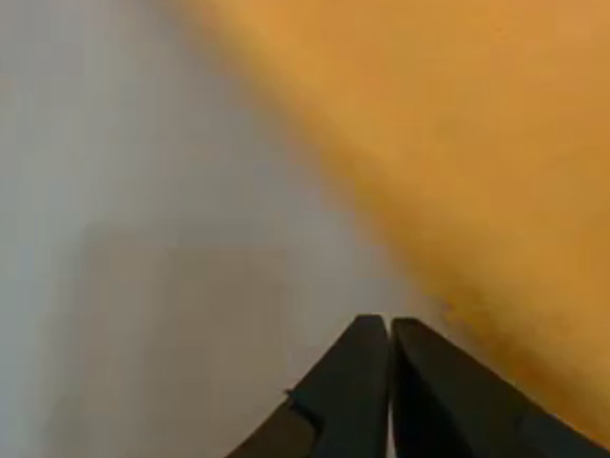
So which is further, the spot at (x=414, y=421) or the spot at (x=271, y=326)?
Answer:
spot at (x=271, y=326)
Can you tell how far the spot at (x=180, y=49) is from the camera in cm?
Answer:
13.1
What depth does the camera see the spot at (x=446, y=416) at in cm?
Answer:
7.2
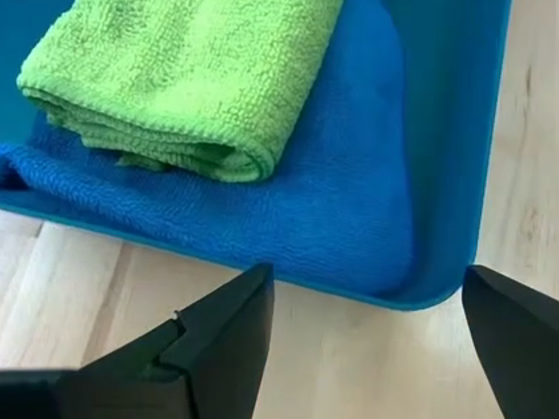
Can you tell how far the spot at (x=88, y=128) is from the camera in cm?
Answer:
15.9
What depth does the camera see the spot at (x=256, y=228) at in cm?
Answer:
15.3
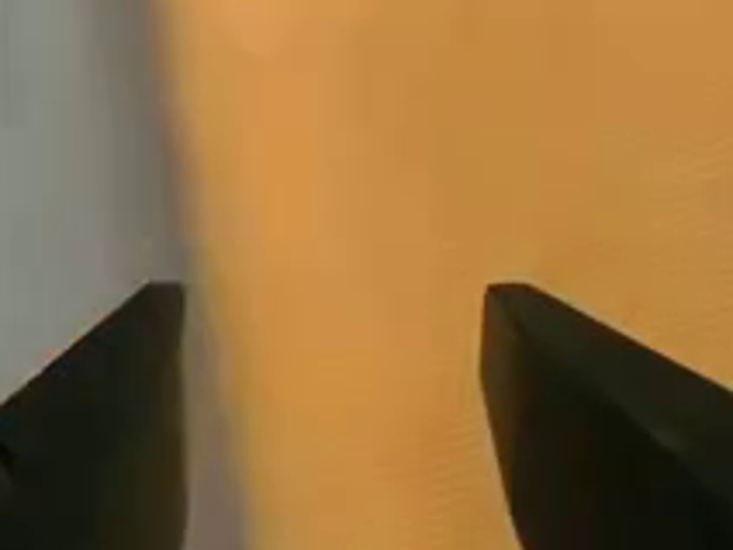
Can you tell how far the spot at (x=233, y=63) is from the camera in cm?
Answer:
21.7
What depth does the camera see the spot at (x=233, y=209) at in cm?
Answer:
20.9
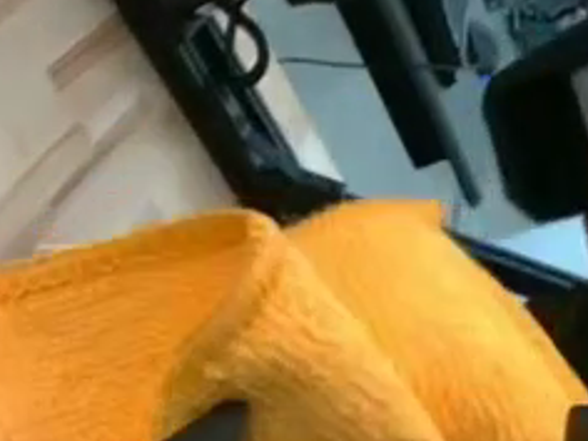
Can you tell how far the spot at (x=275, y=297) is from the camera in cm?
Answer:
10.8
What depth does the camera see the spot at (x=215, y=367) at in cm?
Answer:
10.6
